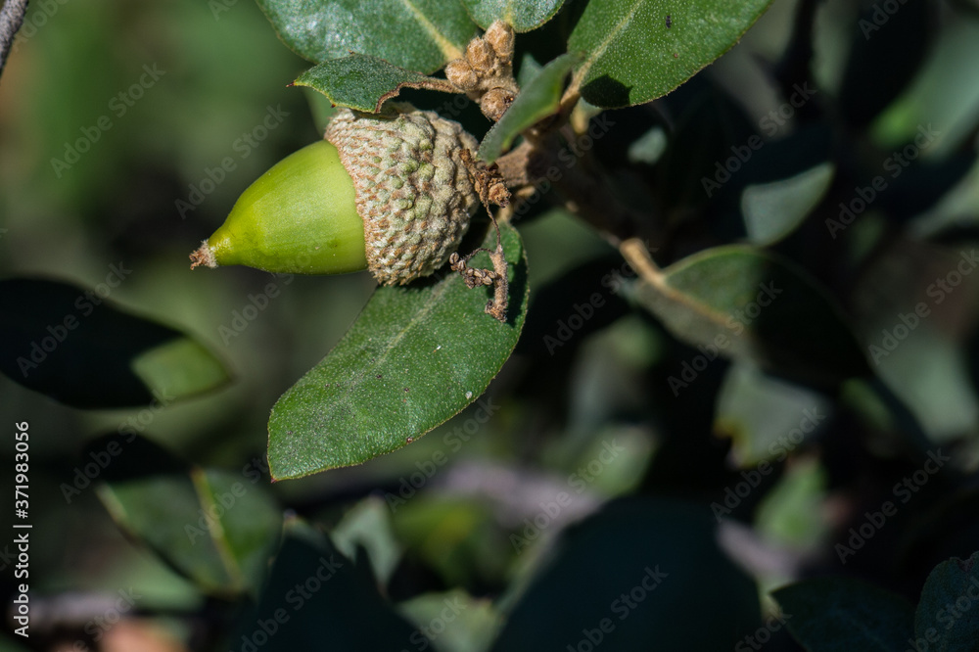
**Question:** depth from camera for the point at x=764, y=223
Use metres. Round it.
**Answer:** 0.14 metres.

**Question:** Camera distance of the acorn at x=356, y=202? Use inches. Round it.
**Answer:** 4 inches.

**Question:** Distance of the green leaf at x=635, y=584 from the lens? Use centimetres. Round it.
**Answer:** 13 centimetres.

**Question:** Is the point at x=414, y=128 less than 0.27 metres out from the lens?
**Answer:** Yes.

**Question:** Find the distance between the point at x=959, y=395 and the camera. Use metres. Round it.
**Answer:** 0.18 metres.

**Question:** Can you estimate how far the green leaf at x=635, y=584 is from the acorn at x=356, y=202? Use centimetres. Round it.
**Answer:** 5 centimetres.

